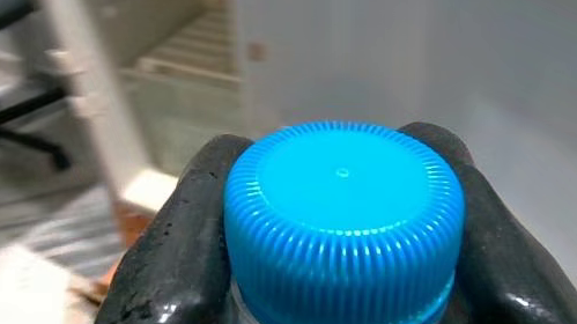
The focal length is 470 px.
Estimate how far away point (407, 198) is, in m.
0.061
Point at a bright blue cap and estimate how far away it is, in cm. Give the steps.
Position in the image: (345, 212)
Edge pixels: (226, 234), (459, 243)
Size in pixels = sqrt((459 - 226)^2 + (243 - 234)^2) = 233 px
Real size ≈ 3.1 cm
Distance = focal length * real size / size in pixels = 470 * 3.1 / 233 = 6.3 cm
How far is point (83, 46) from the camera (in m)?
0.702
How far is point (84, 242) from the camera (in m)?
1.078
